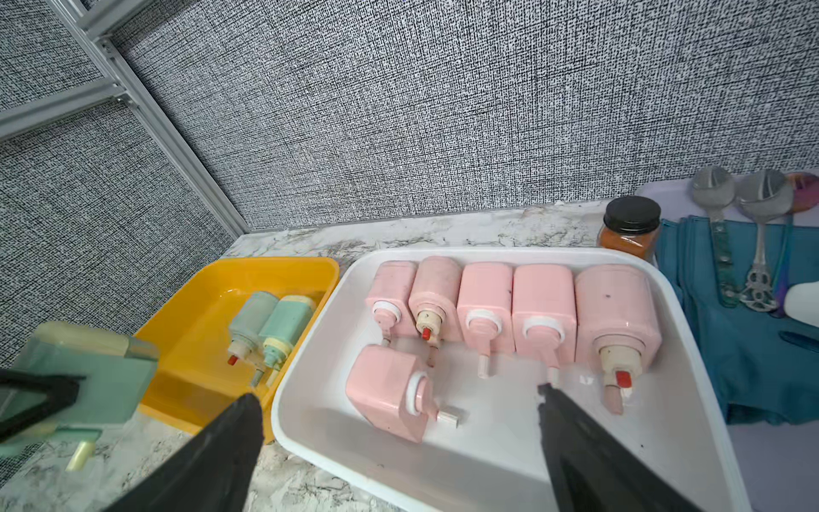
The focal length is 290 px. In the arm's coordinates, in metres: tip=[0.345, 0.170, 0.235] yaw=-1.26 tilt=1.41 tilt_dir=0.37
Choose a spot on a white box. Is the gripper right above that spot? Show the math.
White box: pixel (306, 399)
Spot straight below the gripper: below the image
Error right in the image ≈ -0.176 m
Error up in the image ≈ 0.123 m
Image right, in the arm's axes = (cos(yaw), sin(yaw)) = (cos(-1.26), sin(-1.26)) = (0.306, -0.952)
Image up, in the arm's axes = (-sin(yaw), cos(yaw)) = (0.952, 0.306)
Move = error right · image right + error up · image up = -0.176 · (0.306, -0.952) + 0.123 · (0.952, 0.306) = (0.063, 0.205) m
New position = tip + move = (0.345, 0.170) + (0.063, 0.205) = (0.408, 0.375) m
Distance to move = √(0.063² + 0.205²) = 0.214 m
Lined up (within 0.02 m)? 0.214 ≥ 0.02, so no
